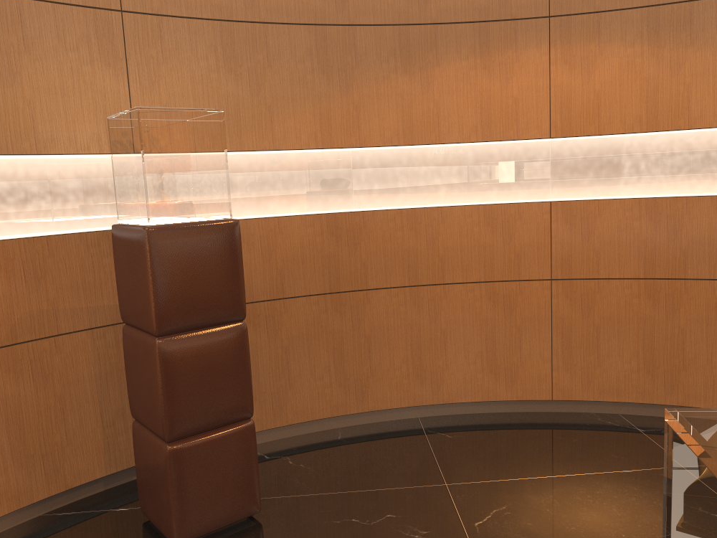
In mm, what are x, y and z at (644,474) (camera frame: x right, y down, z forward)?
(1543, 1110, 3433)

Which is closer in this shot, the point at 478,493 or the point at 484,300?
the point at 478,493

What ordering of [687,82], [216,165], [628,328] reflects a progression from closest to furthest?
[216,165] → [687,82] → [628,328]

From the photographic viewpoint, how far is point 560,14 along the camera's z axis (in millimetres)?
3959

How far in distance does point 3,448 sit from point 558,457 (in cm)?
296

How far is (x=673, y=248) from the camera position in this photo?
398cm

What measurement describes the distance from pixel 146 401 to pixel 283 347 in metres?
1.24

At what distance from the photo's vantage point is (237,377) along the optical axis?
3008 mm

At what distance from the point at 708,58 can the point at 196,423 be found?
11.6ft

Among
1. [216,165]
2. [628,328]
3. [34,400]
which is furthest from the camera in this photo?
[628,328]

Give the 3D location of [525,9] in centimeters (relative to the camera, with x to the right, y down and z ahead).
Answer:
(105, -162, 398)

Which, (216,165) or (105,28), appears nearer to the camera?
(216,165)

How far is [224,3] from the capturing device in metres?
3.66

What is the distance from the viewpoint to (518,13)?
3.99m

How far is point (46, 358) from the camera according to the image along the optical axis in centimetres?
325

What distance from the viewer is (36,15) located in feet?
10.2

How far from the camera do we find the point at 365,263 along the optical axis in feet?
13.6

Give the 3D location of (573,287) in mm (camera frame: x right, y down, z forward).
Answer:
(1414, 120, 4184)

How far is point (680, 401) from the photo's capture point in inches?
161

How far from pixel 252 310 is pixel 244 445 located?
105 cm

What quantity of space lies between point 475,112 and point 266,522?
2.73 meters

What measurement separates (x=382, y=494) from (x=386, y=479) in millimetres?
169

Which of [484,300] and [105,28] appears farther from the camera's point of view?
[484,300]
